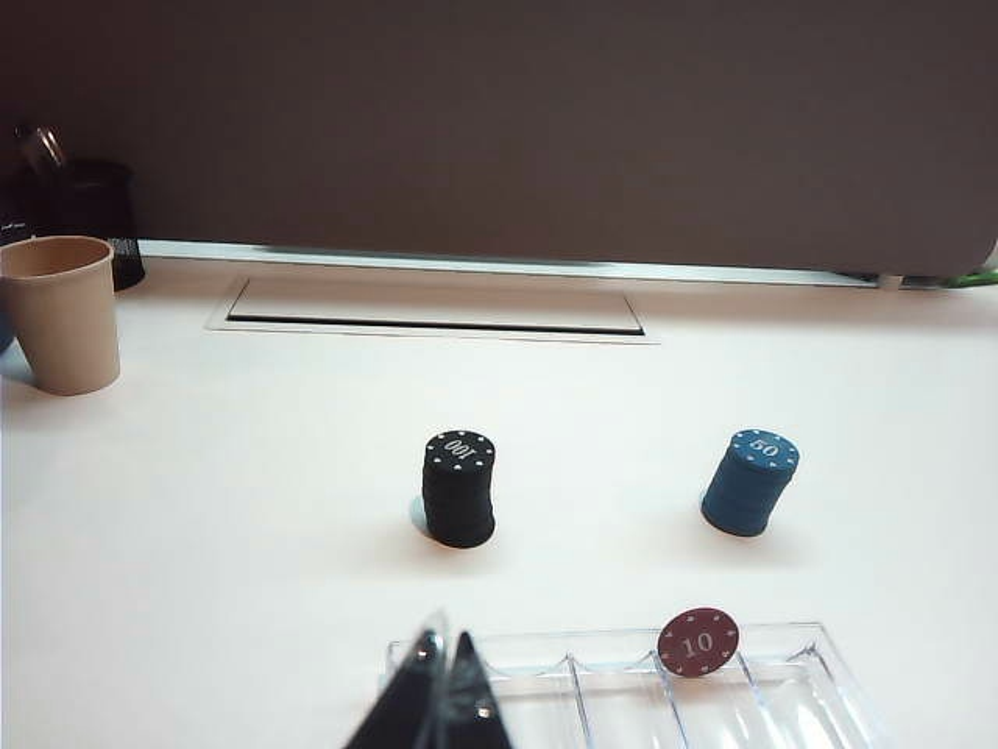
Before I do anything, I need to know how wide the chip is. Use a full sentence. The physical width of the chip comes out to 3.9 centimeters.
